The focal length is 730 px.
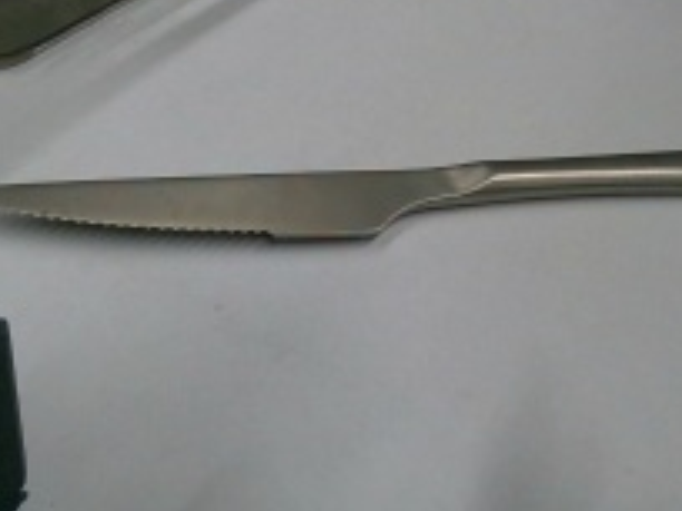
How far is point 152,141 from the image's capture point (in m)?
0.19

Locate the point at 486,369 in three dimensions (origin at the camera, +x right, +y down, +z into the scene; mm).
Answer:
(31, 25, 158)

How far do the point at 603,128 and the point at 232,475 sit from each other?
0.525ft

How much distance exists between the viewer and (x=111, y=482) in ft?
0.42

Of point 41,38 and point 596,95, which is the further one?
point 596,95

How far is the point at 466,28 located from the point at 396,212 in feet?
0.35

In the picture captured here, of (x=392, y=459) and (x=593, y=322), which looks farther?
(x=593, y=322)

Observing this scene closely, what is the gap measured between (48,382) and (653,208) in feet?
0.53

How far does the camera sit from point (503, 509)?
0.14m

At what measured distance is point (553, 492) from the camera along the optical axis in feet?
0.46

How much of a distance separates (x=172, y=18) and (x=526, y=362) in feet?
0.51

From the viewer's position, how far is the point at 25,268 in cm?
15.7

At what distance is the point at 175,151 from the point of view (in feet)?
0.63

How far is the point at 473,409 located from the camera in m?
0.15

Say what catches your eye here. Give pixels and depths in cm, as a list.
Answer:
- knife [386,195]: 18.5 cm

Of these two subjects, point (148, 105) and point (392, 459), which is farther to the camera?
point (148, 105)

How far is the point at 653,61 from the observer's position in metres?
0.26

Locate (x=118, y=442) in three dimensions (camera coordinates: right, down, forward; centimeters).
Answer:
(-4.2, 3.5, 13.2)
